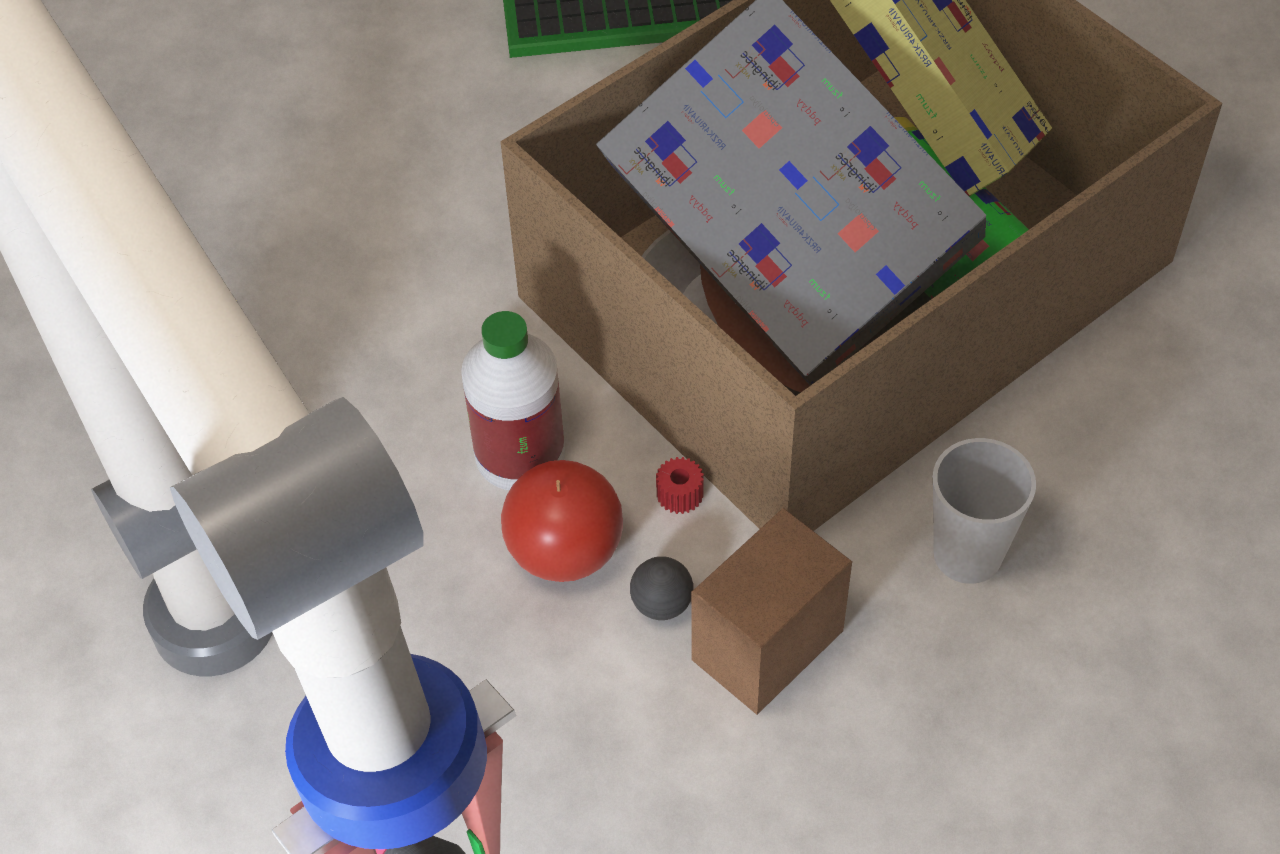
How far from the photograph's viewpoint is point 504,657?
4.260ft

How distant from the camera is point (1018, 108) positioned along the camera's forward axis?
137.6 centimetres

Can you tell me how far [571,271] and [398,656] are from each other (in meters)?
0.63

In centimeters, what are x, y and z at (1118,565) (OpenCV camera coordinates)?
(32.7, 9.5, 132.9)

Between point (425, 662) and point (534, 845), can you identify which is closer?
point (425, 662)

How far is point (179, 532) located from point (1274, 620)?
2.357ft

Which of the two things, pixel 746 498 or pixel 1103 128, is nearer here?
pixel 746 498

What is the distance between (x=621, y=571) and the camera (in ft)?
4.38

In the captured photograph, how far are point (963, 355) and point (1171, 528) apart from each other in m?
0.19

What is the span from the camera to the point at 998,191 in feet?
5.00

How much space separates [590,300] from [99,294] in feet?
2.14

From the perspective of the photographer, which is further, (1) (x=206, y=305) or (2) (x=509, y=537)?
(2) (x=509, y=537)

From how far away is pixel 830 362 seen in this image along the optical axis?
129.6cm

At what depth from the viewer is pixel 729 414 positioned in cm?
128.5

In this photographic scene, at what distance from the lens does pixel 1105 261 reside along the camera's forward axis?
1.39 metres

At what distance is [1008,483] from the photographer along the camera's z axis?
1294mm

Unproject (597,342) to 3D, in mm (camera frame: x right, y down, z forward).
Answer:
(-31, -61, 1400)
